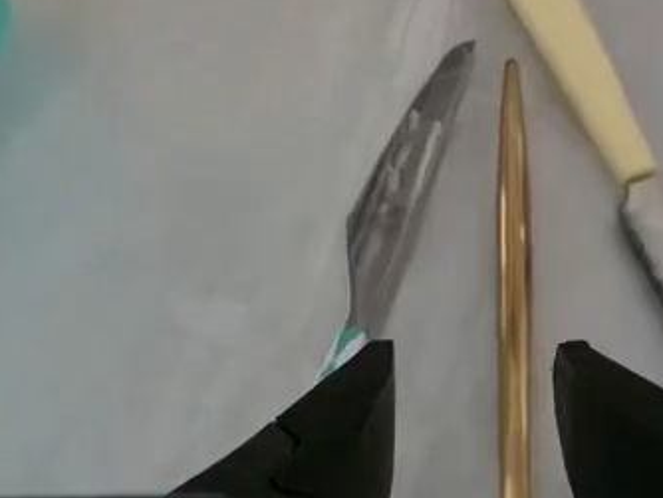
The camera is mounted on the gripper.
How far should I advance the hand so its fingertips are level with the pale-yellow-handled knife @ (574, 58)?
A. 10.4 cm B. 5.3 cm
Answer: A
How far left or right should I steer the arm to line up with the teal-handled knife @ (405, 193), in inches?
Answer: 0.5 in to the left.
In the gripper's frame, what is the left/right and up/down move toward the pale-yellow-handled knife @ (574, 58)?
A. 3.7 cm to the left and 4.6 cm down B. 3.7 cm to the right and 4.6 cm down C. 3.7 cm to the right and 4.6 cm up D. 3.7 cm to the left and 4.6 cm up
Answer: C
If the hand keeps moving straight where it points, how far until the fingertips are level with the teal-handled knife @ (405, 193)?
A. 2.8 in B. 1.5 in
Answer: A
